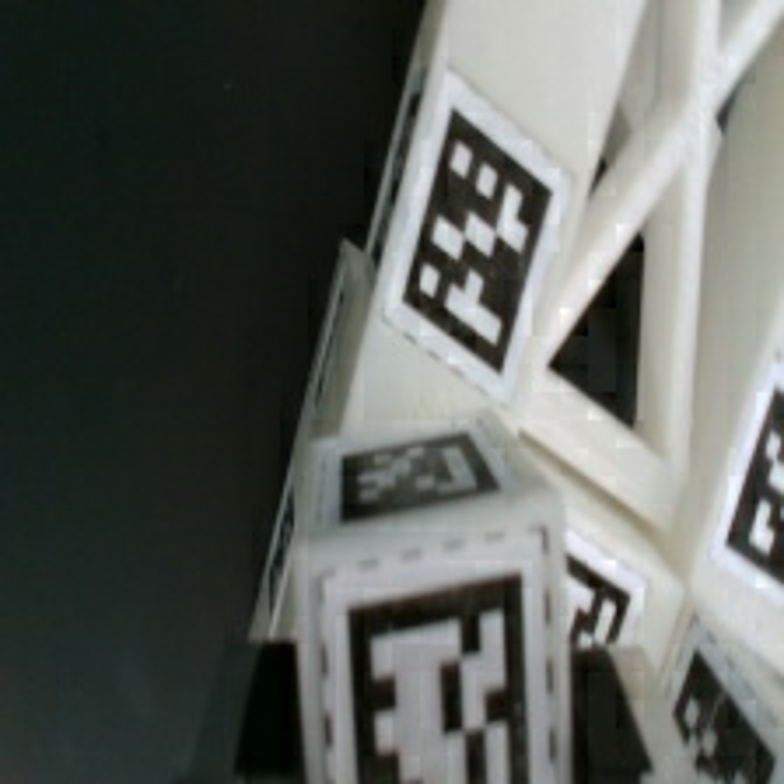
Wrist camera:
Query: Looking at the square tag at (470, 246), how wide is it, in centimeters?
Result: 2.7
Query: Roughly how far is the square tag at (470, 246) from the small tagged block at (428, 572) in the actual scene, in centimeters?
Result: 4.4
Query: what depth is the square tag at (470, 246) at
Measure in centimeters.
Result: 9.7
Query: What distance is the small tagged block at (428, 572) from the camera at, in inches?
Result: 2.5
